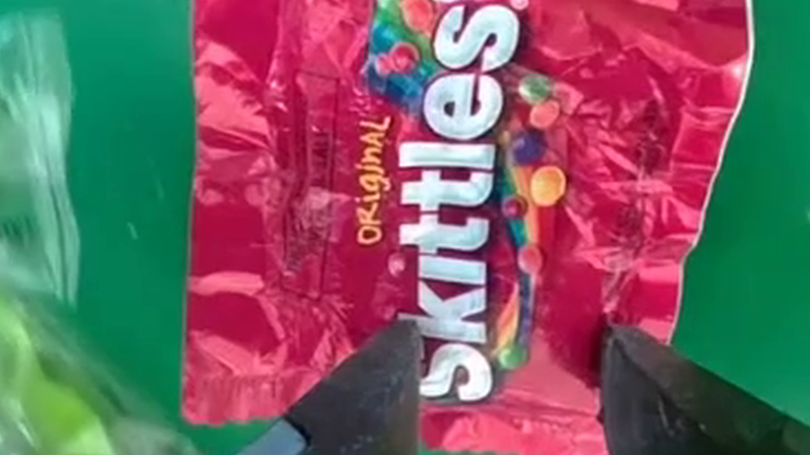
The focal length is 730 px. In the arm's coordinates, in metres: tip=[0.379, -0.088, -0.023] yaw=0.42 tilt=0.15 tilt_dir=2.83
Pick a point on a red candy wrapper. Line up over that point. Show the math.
Red candy wrapper: pixel (469, 103)
Going straight down, the gripper lands at: (526, 355)
Offset right in the picture ≈ -0.009 m
Offset up in the picture ≈ 0.038 m
Picture right, in the arm's axes = (cos(yaw), sin(yaw)) = (cos(0.42), sin(0.42)) = (0.913, 0.408)
Picture up, in the arm's axes = (-sin(yaw), cos(yaw)) = (-0.408, 0.913)
Move = offset right · picture right + offset up · picture up = -0.009 · (0.913, 0.408) + 0.038 · (-0.408, 0.913) = (-0.024, 0.031) m
Target = tip + move = (0.379, -0.088) + (-0.024, 0.031) = (0.355, -0.057) m
Distance to move = √((-0.024)² + 0.031²) = 0.039 m
Lined up already (within 0.02 m)? 0.039 ≥ 0.02, so no
